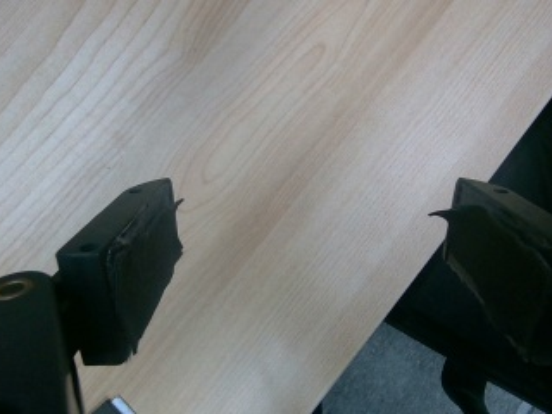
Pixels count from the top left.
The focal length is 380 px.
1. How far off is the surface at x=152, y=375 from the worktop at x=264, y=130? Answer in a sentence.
The real-world distance between the worktop at x=264, y=130 and the surface at x=152, y=375 is approximately 153 millimeters.
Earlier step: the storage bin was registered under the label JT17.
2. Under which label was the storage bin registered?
The storage bin was registered under the label JT17.
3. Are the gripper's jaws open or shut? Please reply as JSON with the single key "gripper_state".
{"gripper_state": "open"}
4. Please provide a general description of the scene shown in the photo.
The photo looks down on a pale surface with a wood-grain pattern, with the two dark jaws of a gripper at the left and right. The area of the surface between the jaws is bare. Beyond the edge of the surface, at the lower right, there are dark objects and a patch of grey floor.
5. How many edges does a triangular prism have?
Nine edges
